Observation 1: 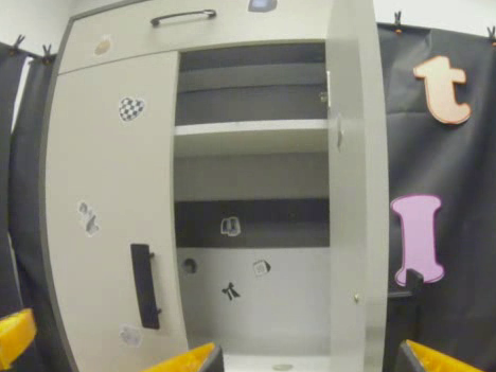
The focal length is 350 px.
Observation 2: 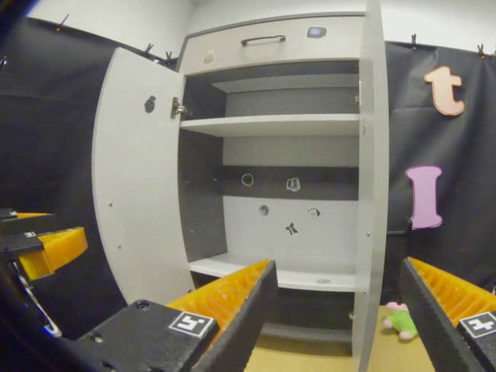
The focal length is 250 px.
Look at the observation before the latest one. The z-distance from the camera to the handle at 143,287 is 0.455 meters.
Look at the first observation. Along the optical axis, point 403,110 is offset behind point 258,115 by 0.193 meters.
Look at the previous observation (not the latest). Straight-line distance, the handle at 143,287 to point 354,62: 0.418 meters.
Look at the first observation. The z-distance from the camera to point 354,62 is 0.242 meters.
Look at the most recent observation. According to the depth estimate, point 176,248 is 0.648 meters from the camera.
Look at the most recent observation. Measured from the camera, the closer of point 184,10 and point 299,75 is point 299,75.
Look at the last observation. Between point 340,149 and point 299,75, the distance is 0.308 meters.
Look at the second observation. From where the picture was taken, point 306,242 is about 0.825 meters away.
